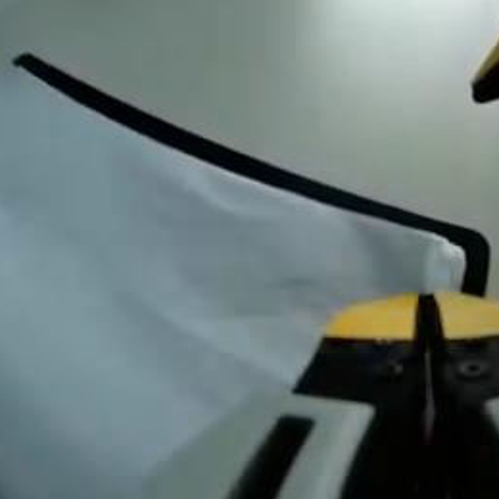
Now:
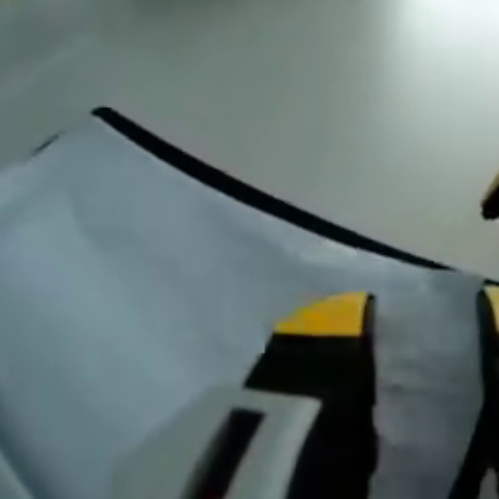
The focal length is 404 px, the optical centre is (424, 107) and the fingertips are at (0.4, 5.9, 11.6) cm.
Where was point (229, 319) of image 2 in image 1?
[160, 284]
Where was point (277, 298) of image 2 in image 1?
[212, 254]
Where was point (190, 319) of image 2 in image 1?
[120, 285]
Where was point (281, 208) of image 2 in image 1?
[214, 152]
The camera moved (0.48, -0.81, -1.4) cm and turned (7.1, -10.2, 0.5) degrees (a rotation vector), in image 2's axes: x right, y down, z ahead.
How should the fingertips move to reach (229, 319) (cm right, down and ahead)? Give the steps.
In image 1: (160, 284)
Lens distortion: too large to triangulate
Depth by eye ~ 12.7 cm
Right of the camera ~ -7.6 cm
Down from the camera ~ 8.2 cm
From the fingertips = (right, down, depth) - fingertips = (-7.6, 8.2, 12.7) - (0.4, 5.9, 11.6) = (-8.0, 2.3, 1.1) cm
Between the fingers? no
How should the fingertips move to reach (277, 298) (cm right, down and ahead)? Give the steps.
In image 1: (212, 254)
Lens distortion: too large to triangulate
Depth by eye ~ 14.0 cm
Right of the camera ~ -5.9 cm
Down from the camera ~ 7.6 cm
From the fingertips = (right, down, depth) - fingertips = (-5.9, 7.6, 14.0) - (0.4, 5.9, 11.6) = (-6.3, 1.7, 2.4) cm
Between the fingers? no
